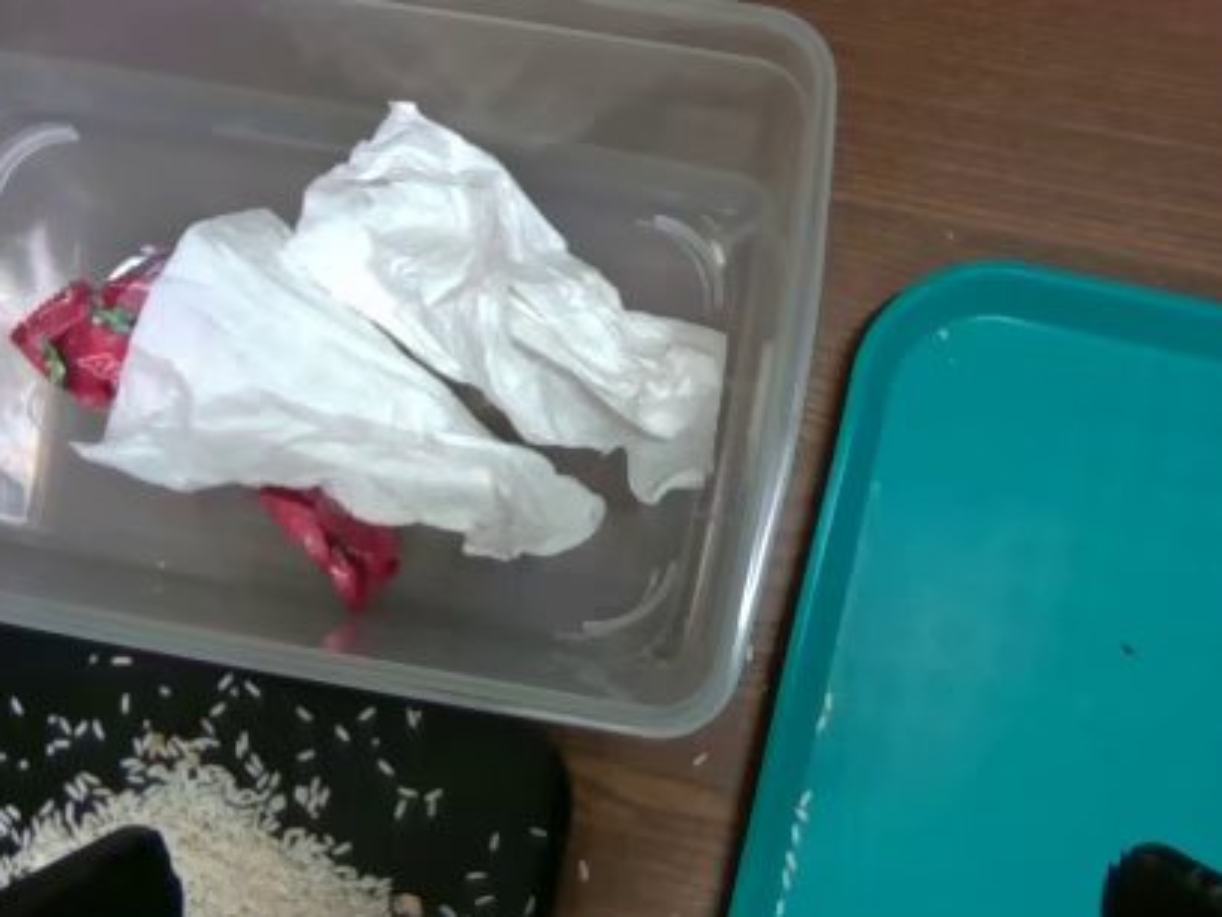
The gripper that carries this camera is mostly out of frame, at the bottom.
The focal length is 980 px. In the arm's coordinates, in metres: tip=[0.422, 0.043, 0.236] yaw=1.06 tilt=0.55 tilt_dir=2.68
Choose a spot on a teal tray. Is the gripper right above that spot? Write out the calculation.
Teal tray: pixel (1196, 622)
Where the gripper would land: (659, 737)
Gap right in the picture ≈ 0.179 m
Gap up in the picture ≈ 0.030 m
Picture right, in the arm's axes = (cos(yaw), sin(yaw)) = (cos(1.06), sin(1.06)) = (0.489, 0.872)
Picture up, in the arm's axes = (-sin(yaw), cos(yaw)) = (-0.872, 0.489)
Move = gap right × picture right + gap up × picture up = 0.179 × (0.489, 0.872) + 0.030 × (-0.872, 0.489) = (0.061, 0.171) m
New position = tip + move = (0.422, 0.043) + (0.061, 0.171) = (0.483, 0.214) m
Length of the move = √(0.061² + 0.171²) = 0.182 m
Lined up (within 0.02 m)? 0.182 ≥ 0.02, so no
